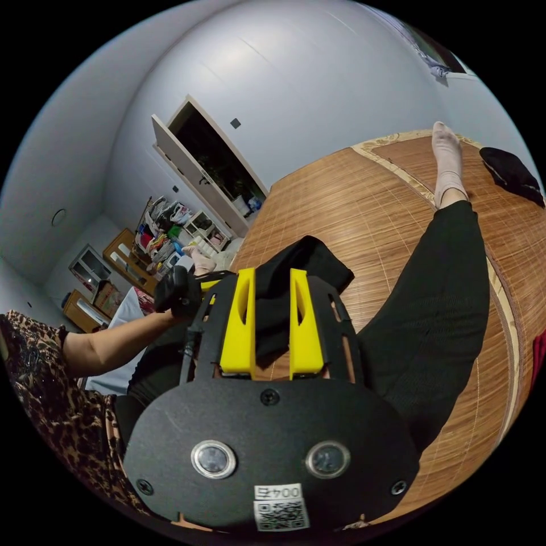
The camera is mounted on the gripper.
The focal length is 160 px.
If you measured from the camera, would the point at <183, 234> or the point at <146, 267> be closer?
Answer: The point at <183, 234>
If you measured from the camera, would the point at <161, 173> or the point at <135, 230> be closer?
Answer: The point at <161, 173>
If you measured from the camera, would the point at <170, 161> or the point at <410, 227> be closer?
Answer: The point at <410, 227>
